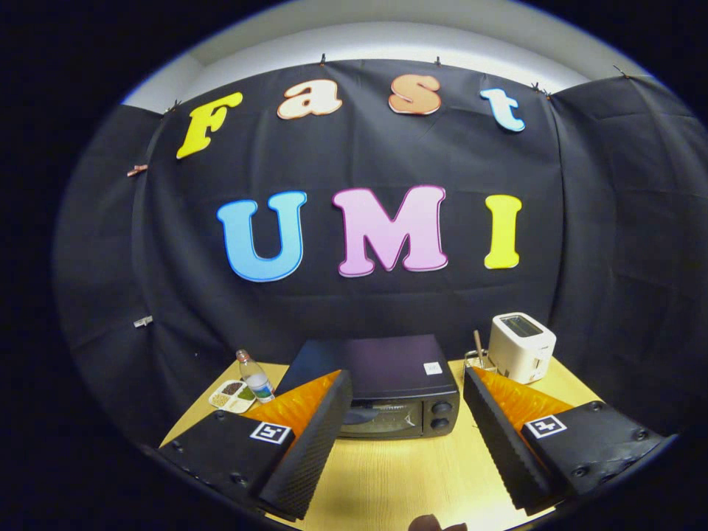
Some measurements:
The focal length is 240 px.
(1) What distance separates the spot at column 335, row 108 from the camera (cm)?
Solution: 60.9
(2) The spot at column 436, row 177 to the spot at column 335, row 108, how far (cm)?
Solution: 43.3
(3) how far away is the spot at column 381, row 193 from the spot at column 563, row 181
Give it in cm.
Solution: 68.8
(4) depth from camera for the spot at column 381, row 193
Give it in cm.
Solution: 64.7
